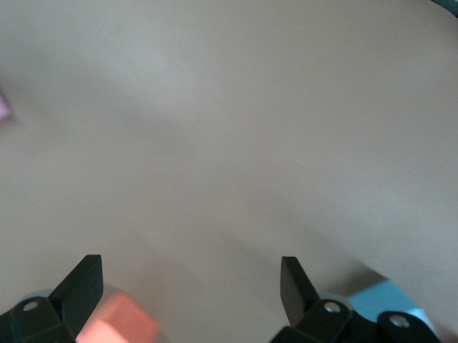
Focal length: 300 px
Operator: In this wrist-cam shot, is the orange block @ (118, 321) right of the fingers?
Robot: No.
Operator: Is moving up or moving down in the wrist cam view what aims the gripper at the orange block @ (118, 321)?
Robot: Down.
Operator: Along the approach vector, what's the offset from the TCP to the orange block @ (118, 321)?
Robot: About 0.161 meters.
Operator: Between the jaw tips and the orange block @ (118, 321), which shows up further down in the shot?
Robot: The orange block @ (118, 321).
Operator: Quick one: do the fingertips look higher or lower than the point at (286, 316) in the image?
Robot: Higher.
